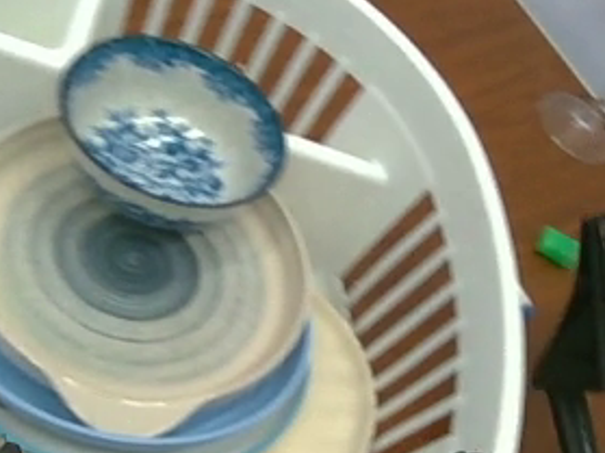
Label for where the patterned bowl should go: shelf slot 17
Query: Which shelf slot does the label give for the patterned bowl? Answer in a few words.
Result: Shelf slot 17
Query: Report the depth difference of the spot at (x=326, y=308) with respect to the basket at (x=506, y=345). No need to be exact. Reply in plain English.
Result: The spot at (x=326, y=308) is farther by 13 centimetres.
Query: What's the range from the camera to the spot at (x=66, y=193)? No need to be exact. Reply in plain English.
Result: Depth: 45 centimetres.
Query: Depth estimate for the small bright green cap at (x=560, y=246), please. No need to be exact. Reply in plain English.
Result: Its depth is about 68 centimetres.
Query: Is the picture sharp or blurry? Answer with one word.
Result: Blurry
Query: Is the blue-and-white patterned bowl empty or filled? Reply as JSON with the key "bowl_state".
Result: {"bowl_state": "empty"}
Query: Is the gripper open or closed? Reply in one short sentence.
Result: I can't tell whether it is open or closed, because only a dark part at the right edge is in view.
